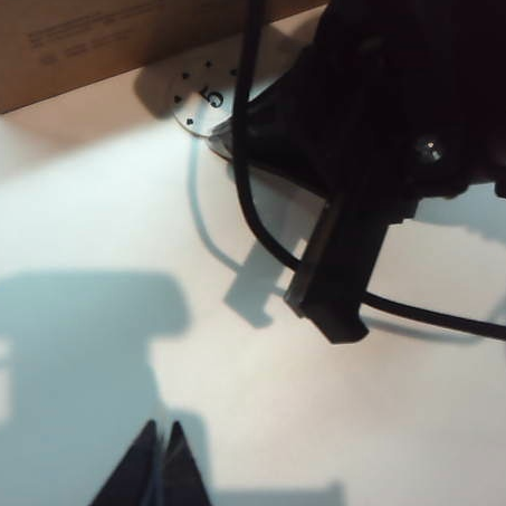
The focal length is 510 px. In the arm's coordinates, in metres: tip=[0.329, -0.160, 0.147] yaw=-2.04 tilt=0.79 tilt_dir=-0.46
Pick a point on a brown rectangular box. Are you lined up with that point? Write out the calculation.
Brown rectangular box: pixel (38, 39)
Going straight down, the gripper lands at: (187, 412)
Gap right in the image ≈ -0.062 m
Gap up in the image ≈ 0.141 m
Image right, in the arm's axes = (cos(yaw), sin(yaw)) = (cos(-2.04), sin(-2.04)) = (-0.452, -0.892)
Image up, in the arm's axes = (-sin(yaw), cos(yaw)) = (0.892, -0.452)
Move = gap right * image right + gap up * image up = -0.062 * (-0.452, -0.892) + 0.141 * (0.892, -0.452) = (0.154, -0.008) m
Target = tip + move = (0.329, -0.160) + (0.154, -0.008) = (0.483, -0.168) m
Length of the move = sqrt(0.154^2 + (-0.008)^2) = 0.154 m
Lined up (within 0.02 m)? 0.154 >= 0.02, so no
